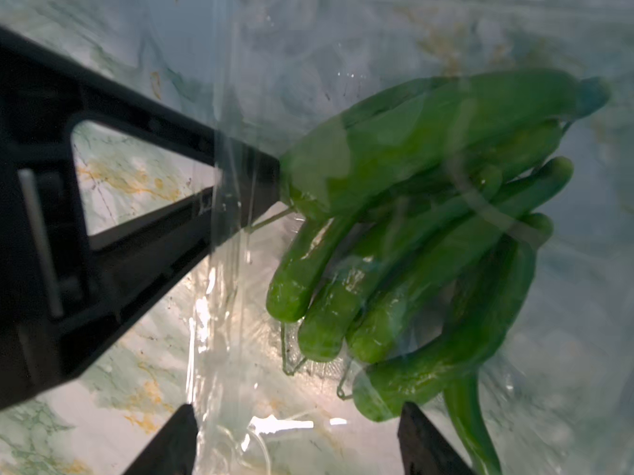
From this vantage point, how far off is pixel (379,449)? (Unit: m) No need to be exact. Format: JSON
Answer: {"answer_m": 0.17}
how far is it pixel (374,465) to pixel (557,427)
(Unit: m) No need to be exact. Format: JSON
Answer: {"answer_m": 0.09}
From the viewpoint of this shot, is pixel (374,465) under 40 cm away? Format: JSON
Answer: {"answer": true}
